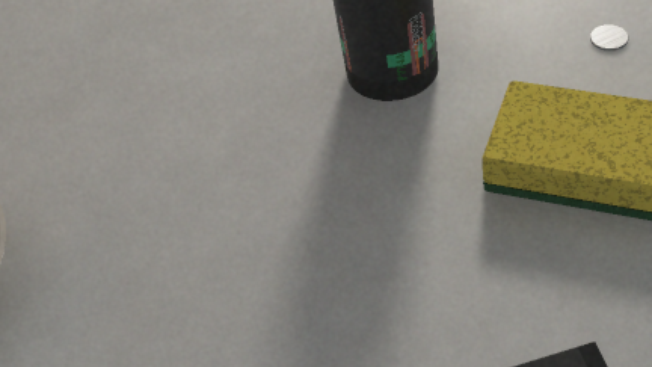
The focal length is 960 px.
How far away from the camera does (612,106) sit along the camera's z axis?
0.499m

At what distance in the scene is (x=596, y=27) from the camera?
57.9cm

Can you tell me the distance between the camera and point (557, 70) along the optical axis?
562 millimetres

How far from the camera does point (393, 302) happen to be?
469 mm

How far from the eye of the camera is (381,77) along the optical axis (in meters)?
0.553

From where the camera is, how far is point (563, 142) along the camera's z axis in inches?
19.19

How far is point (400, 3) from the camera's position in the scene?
0.515 metres

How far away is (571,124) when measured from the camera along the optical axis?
0.495m
